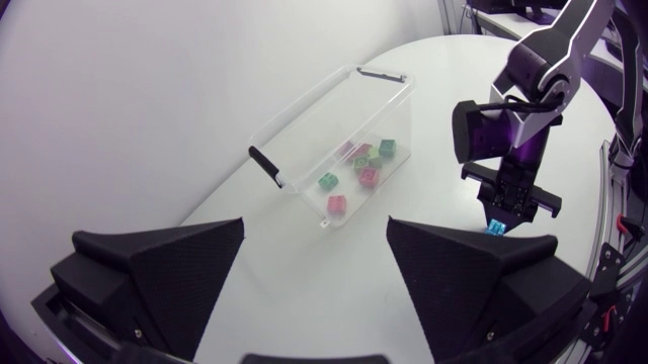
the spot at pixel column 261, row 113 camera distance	68.6 centimetres
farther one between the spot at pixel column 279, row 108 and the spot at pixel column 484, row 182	The spot at pixel column 279, row 108
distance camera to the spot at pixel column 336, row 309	31.4 centimetres
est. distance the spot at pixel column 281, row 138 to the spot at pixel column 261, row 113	28.4 centimetres
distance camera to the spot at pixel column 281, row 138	44.2 centimetres
